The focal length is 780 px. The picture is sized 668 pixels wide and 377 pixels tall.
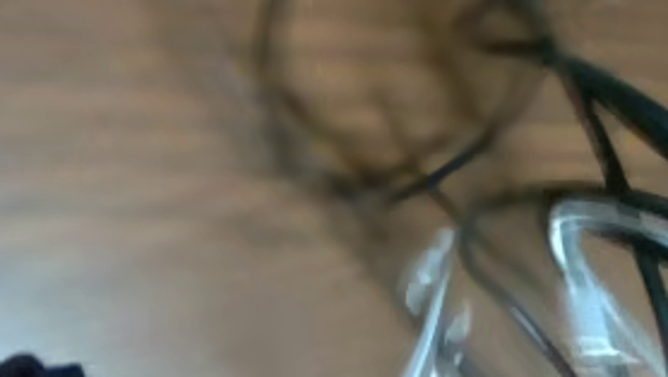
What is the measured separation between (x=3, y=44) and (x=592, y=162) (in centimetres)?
23.2

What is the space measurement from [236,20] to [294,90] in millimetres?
29

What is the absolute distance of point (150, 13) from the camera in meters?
0.224

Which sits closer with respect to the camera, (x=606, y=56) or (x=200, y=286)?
(x=200, y=286)

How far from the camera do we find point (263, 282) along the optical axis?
0.848ft

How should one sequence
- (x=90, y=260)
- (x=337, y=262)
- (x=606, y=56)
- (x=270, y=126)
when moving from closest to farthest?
1. (x=90, y=260)
2. (x=270, y=126)
3. (x=337, y=262)
4. (x=606, y=56)

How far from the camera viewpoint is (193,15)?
0.231 metres

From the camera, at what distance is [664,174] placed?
0.354 m

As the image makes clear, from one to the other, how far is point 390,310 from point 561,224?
0.089 m

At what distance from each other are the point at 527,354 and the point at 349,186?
118 millimetres

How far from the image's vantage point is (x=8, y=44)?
0.683ft

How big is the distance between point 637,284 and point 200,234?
8.49 inches

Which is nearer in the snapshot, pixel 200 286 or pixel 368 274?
pixel 200 286

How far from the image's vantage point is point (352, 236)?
0.894 ft

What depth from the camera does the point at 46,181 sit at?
219mm

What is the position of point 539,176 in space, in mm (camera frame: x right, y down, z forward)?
(84, -5, 313)

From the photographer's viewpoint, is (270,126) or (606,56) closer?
(270,126)

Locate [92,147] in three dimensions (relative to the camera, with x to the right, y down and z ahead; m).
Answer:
(-0.067, -0.012, 0.224)

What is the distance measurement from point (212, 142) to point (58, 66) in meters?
0.050

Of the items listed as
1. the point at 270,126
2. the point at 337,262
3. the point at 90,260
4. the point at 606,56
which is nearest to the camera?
the point at 90,260

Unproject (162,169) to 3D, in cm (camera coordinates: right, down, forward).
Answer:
(-5.0, -0.6, 23.5)

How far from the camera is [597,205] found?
1.094 ft

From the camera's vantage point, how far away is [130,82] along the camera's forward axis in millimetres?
226
